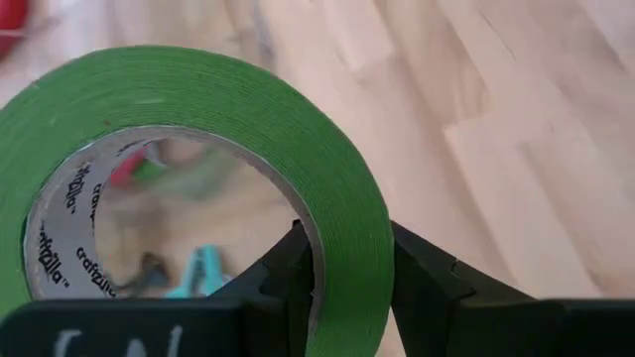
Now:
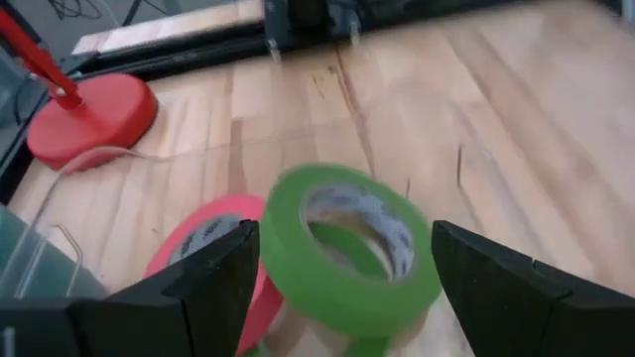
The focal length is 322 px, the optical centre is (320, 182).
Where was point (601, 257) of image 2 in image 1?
[401, 43]
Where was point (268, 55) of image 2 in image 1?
out of view
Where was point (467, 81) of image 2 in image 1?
out of view
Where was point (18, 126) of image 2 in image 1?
out of view
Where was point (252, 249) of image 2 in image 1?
on the gripper
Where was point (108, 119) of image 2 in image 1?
out of view
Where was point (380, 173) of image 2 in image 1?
[236, 13]
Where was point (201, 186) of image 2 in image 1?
hidden
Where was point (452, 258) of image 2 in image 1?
on the gripper
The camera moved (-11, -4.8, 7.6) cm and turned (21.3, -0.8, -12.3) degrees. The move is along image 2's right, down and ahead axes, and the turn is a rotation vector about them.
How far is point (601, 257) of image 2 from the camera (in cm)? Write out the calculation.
In image 1: (401, 43)
Lens distortion: small
Corrected for the turn = (401, 43) rotated by (-21.3, 0.8, 12.3) degrees = (413, 188)
Shift in x = 413 - 601 = -188 px
Pixels from centre = 413 - 320 = 93 px
Depth = (focal length * move right - pixels from centre * move ahead) / shift = (322 * (-11) - 93 * 7.6) / (-188) = (-3542 - 706.8) / (-188) = -4248.8 / (-188) = 22.6 cm
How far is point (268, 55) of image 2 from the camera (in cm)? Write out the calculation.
In image 1: out of view, so can't triangulate
Depth by eye ~ 44.3 cm
